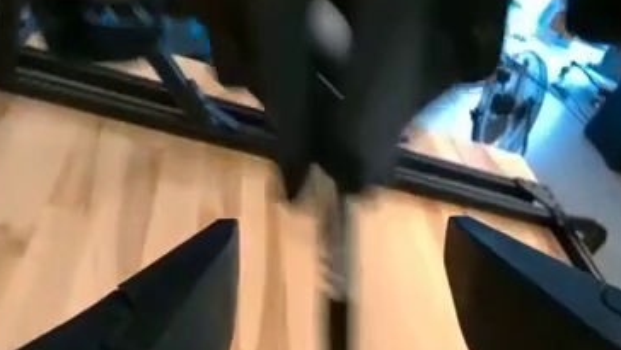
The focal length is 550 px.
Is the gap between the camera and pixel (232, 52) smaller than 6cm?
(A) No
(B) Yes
(A) No
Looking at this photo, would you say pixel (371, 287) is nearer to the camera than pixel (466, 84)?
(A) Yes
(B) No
(B) No
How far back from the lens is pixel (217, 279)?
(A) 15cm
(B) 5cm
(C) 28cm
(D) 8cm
(D) 8cm
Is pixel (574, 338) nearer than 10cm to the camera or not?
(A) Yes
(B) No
(A) Yes
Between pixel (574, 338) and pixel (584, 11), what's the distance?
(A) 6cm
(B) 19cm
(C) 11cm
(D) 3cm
(C) 11cm
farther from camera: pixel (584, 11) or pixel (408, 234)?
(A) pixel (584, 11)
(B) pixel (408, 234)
(B) pixel (408, 234)
